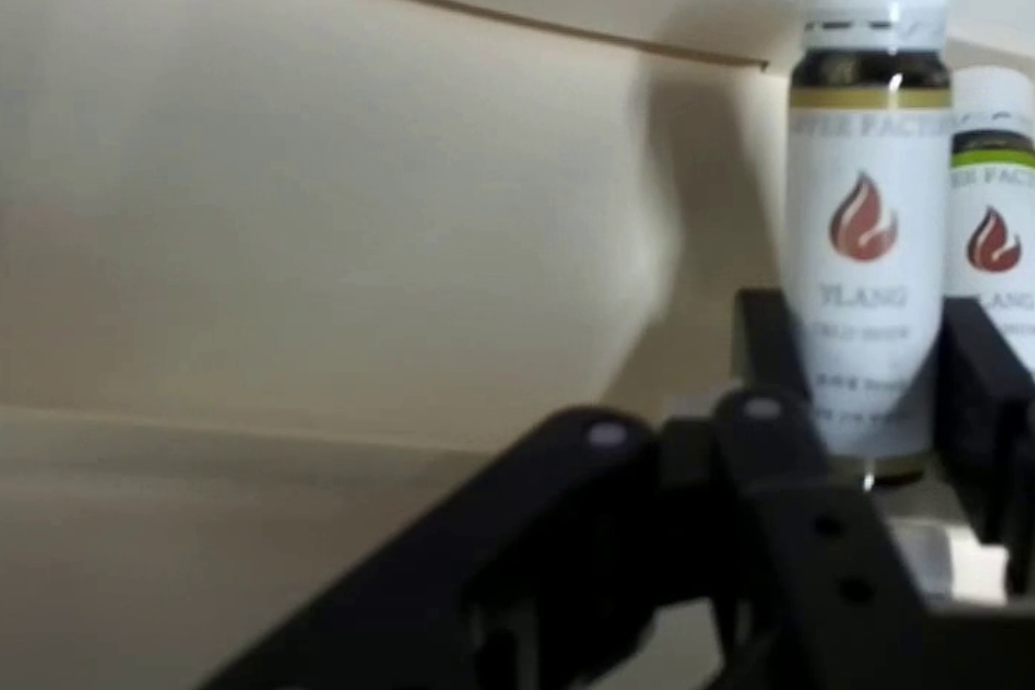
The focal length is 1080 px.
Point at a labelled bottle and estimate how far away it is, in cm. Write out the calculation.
Position in the image: (869, 97)
Endpoints: (785, 212), (944, 219)
Size in the image = √((944 - 785)² + (219 - 212)²) = 159 px
Actual size ≈ 2.3 cm
Distance = focal length · actual size / size in the image = 1080 · 2.3 / 159 = 15.6 cm
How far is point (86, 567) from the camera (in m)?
0.15
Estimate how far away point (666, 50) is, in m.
0.21
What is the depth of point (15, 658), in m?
0.15
